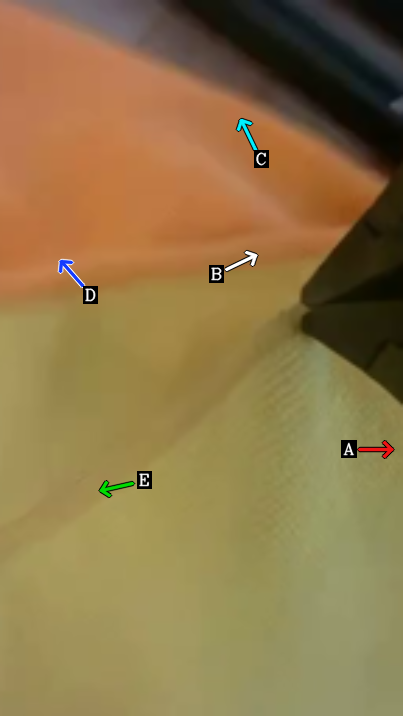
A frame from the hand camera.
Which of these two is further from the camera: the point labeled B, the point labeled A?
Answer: the point labeled B
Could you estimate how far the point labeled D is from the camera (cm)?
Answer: 16.4 cm
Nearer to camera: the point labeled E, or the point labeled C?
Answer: the point labeled E
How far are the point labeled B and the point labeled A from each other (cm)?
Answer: 7.6 cm
